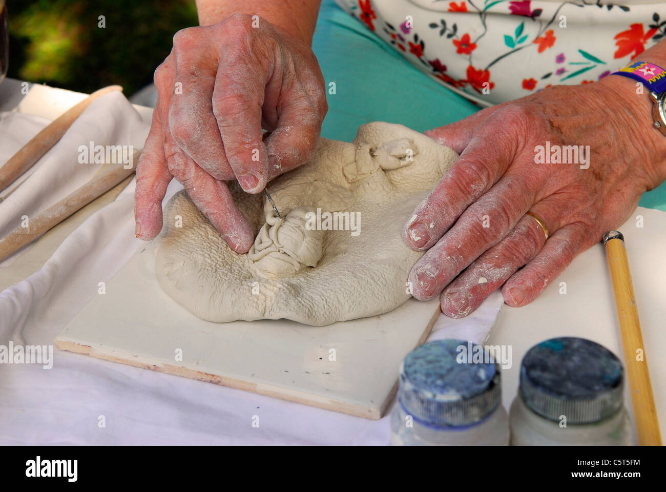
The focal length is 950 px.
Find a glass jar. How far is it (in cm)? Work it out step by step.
Location: (448, 398)
Endpoints: (400, 387), (505, 413)
Apparent span = sqrt((505 - 400)^2 + (413 - 387)^2) = 108 px
Real span: about 4.6 cm
Depth = focal length * real span / apparent span = 950 * 4.6 / 108 = 40.5 cm
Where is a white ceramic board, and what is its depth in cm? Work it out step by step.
Location: (250, 347)
Endpoints: (74, 320), (399, 365)
Apparent span = sqrt((399 - 74)^2 + (365 - 320)^2) = 328 px
Real span: about 18.8 cm
Depth = focal length * real span / apparent span = 950 * 18.8 / 328 = 54.5 cm
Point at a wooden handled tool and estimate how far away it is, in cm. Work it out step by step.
Location: (631, 341)
Endpoints: (611, 230), (651, 445)
Apparent span = sqrt((651 - 611)^2 + (445 - 230)^2) = 219 px
Real span: about 12.0 cm
Depth = focal length * real span / apparent span = 950 * 12.0 / 219 = 52.1 cm
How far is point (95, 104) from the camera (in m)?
0.77
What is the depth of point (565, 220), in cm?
60.6
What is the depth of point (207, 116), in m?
0.56
